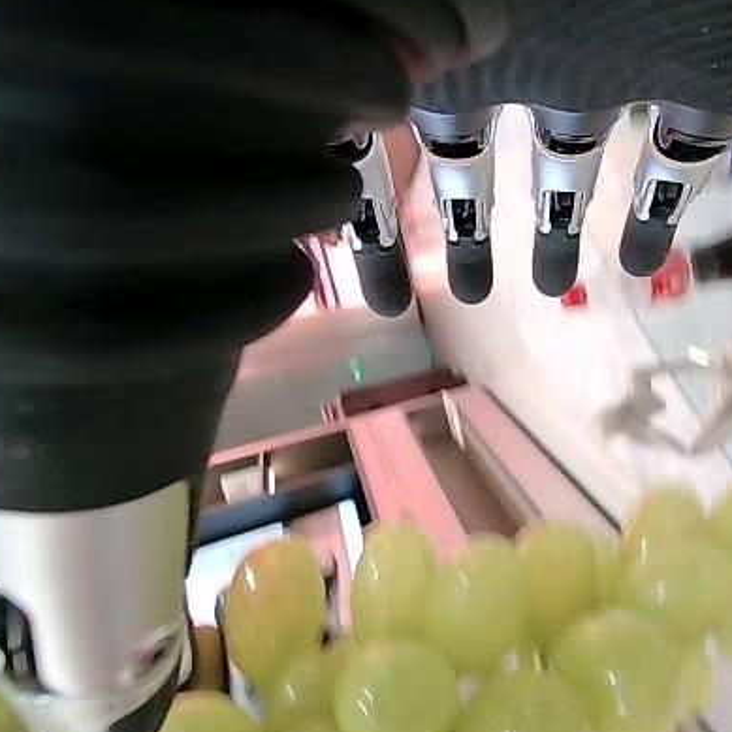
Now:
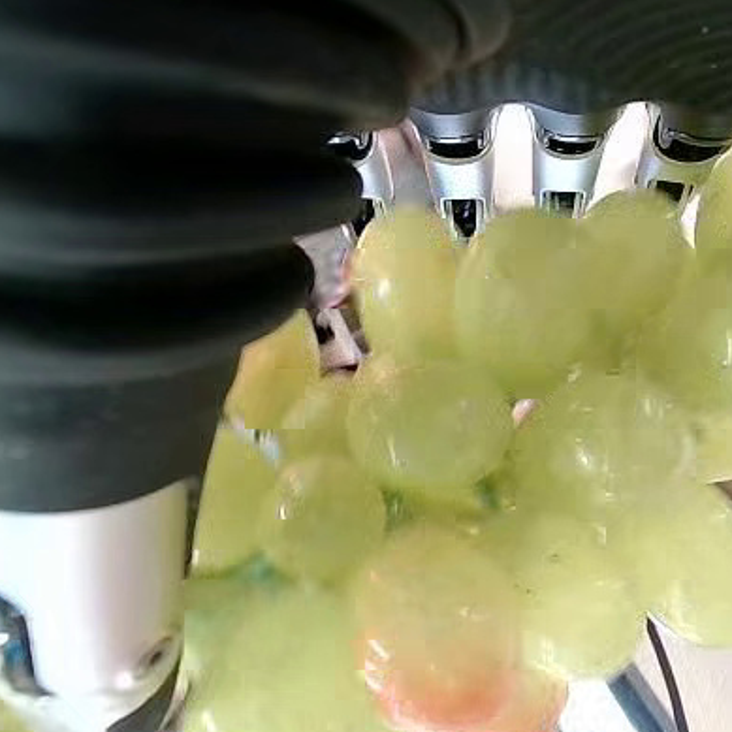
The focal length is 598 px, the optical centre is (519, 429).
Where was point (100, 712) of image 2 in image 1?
on the gripper
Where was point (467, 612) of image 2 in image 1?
out of view
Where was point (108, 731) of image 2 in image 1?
on the gripper
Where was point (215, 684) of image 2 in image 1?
out of view
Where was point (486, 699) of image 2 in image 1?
out of view
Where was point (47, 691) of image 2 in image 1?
on the gripper
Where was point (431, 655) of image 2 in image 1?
out of view
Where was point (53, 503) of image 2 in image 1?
on the gripper
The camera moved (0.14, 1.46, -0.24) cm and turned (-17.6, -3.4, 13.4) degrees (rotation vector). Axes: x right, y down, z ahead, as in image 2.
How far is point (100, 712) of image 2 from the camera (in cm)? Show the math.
Match in image 1: it moves with the camera, so can't triangulate
Estimated depth ≈ 6.7 cm
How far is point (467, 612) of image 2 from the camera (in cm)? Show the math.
Match in image 1: out of view, so can't triangulate
Estimated depth ≈ 8.5 cm
